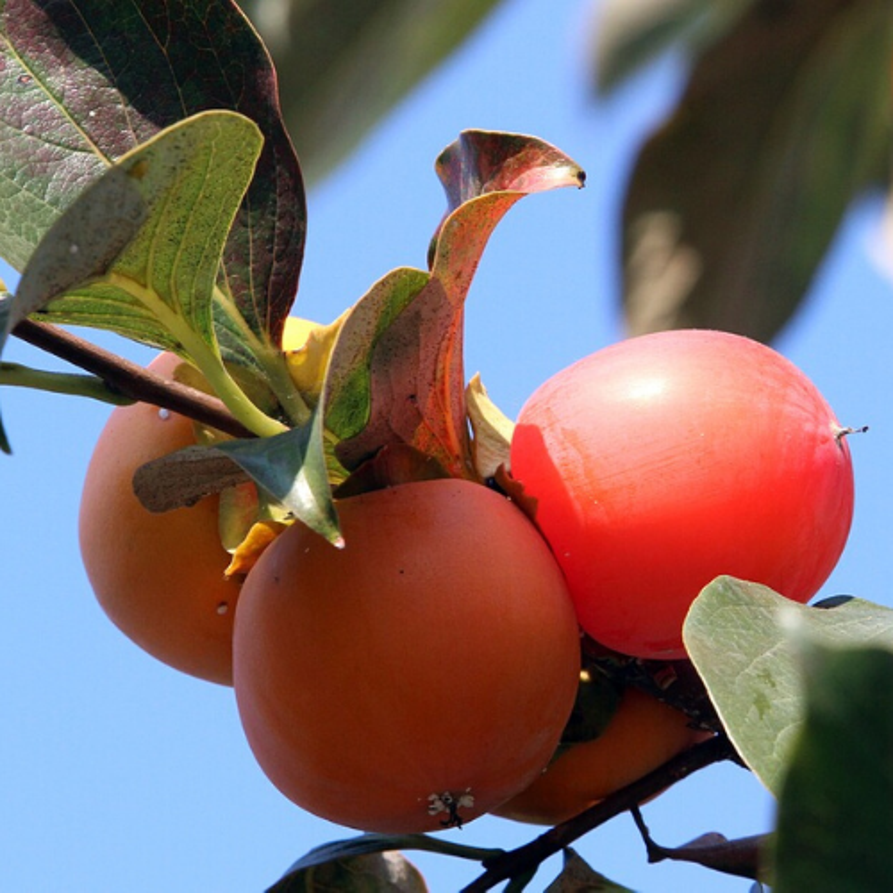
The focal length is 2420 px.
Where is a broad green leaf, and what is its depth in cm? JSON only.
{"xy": [427, 313], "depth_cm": 47.2}
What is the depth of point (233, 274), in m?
0.489
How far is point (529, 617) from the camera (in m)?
0.456
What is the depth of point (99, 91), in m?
0.478
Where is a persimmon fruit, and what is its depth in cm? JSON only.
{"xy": [161, 547], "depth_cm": 50.5}
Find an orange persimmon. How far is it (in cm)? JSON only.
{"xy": [406, 658], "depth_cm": 44.5}
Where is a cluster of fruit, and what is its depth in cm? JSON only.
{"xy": [488, 584], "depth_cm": 45.4}
